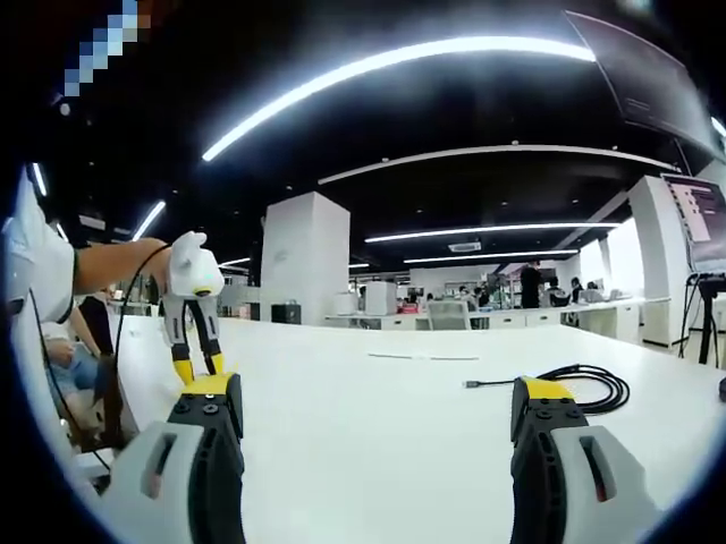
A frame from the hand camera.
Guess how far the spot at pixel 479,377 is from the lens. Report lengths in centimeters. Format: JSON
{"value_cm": 38.5}
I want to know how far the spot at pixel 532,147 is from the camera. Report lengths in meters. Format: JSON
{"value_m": 2.164}
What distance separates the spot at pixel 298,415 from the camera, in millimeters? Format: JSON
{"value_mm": 254}
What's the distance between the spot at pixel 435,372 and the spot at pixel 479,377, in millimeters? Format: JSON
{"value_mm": 97}
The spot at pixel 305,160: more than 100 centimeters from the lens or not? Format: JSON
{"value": true}
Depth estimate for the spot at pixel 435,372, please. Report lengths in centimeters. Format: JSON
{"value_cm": 45.1}
